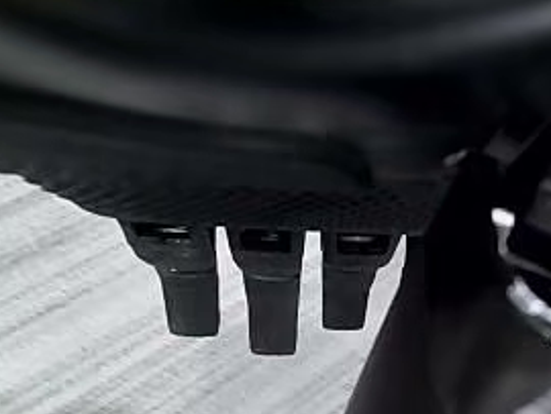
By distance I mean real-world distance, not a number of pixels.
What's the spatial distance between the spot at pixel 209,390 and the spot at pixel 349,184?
22.6 in

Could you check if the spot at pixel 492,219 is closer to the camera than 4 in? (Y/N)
Y

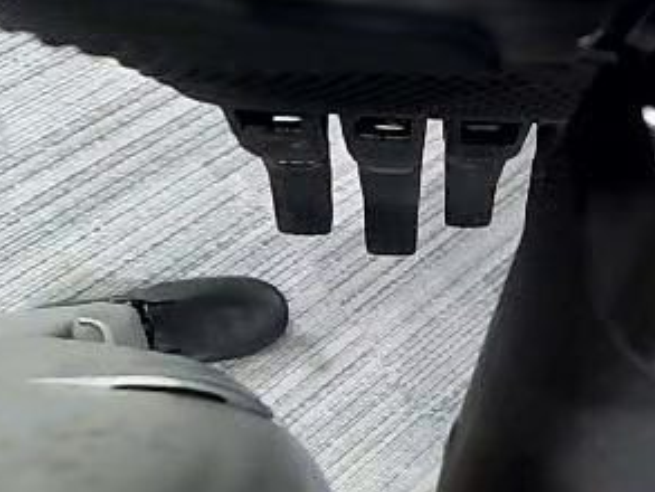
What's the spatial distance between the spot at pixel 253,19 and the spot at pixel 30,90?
23.4 in

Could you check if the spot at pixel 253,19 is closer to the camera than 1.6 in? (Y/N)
N

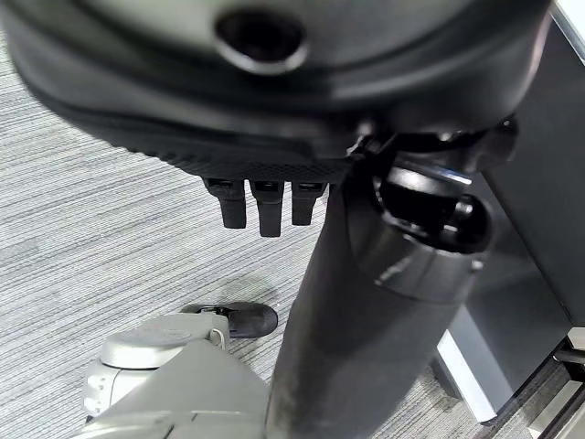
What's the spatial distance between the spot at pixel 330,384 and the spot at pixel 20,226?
27.2 in

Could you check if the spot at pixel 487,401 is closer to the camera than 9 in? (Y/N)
N

